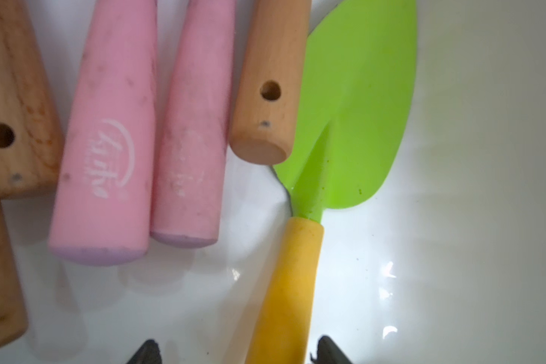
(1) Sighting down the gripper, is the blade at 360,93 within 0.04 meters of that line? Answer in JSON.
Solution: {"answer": false}
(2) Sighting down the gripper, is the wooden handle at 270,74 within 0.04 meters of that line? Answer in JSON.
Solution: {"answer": false}
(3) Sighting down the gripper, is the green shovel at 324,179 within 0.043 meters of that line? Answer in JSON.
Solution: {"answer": false}
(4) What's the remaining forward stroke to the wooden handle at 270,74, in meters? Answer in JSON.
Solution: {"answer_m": 0.030}
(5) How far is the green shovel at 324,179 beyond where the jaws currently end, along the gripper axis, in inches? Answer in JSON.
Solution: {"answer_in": 1.9}
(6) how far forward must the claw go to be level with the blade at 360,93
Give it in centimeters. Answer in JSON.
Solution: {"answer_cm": 6.7}
